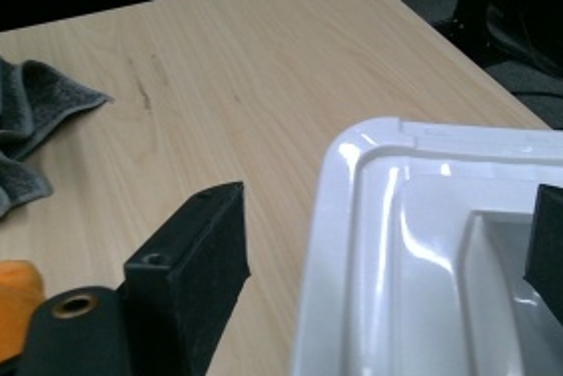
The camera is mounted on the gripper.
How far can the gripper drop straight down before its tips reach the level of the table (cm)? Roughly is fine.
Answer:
roughly 20 centimetres
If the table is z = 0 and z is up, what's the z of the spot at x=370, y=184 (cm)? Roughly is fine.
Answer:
roughly 13 centimetres
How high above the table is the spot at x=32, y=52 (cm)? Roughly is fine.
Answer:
roughly 0 centimetres
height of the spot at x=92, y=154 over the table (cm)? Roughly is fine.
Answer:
roughly 0 centimetres
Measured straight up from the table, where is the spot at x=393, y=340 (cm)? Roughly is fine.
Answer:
roughly 13 centimetres
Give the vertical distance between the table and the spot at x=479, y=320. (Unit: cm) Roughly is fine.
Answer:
roughly 13 centimetres
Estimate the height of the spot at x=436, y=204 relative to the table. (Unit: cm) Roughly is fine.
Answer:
roughly 13 centimetres
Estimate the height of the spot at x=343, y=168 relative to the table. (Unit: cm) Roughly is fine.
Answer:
roughly 14 centimetres
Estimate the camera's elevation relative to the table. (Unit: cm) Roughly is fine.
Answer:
roughly 29 centimetres
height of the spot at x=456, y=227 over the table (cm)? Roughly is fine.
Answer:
roughly 13 centimetres
